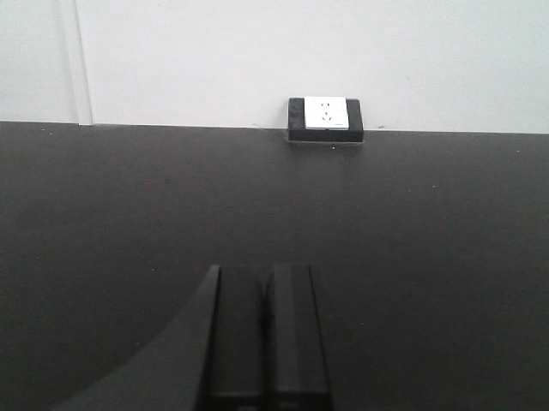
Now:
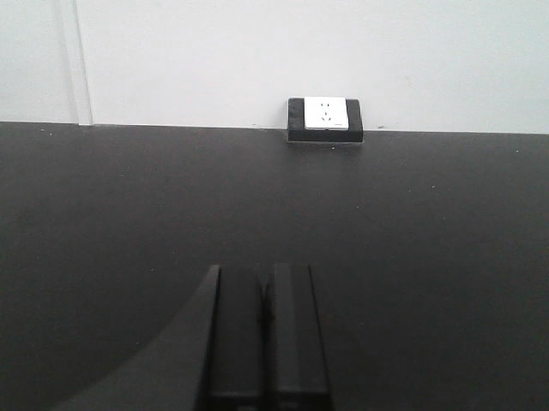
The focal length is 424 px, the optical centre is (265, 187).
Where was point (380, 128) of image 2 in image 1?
[380, 127]
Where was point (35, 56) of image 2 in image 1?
[35, 55]
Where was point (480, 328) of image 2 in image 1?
[481, 329]
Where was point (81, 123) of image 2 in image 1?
[81, 123]
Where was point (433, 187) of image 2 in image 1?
[434, 187]
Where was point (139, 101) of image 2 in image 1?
[139, 101]
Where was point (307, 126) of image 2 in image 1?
[307, 126]
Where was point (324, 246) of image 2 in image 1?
[324, 246]
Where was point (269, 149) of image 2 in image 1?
[270, 149]
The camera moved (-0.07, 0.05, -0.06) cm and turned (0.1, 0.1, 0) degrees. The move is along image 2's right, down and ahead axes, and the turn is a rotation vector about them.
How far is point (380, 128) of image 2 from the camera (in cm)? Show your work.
Match in image 1: (380, 127)
Lens distortion: small
Corrected for the turn = (380, 127) rotated by (-0.1, -0.1, 0) degrees = (379, 128)
Disparity in x = 379 - 380 = -1 px, too small to triangulate
Depth: about 89.2 cm
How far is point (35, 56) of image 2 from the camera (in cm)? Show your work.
Match in image 1: (35, 55)
Lens distortion: small
Corrected for the turn = (35, 55) rotated by (-0.1, -0.1, 0) degrees = (34, 56)
Disparity in x = 34 - 35 = -1 px, too small to triangulate
Depth: about 83.6 cm
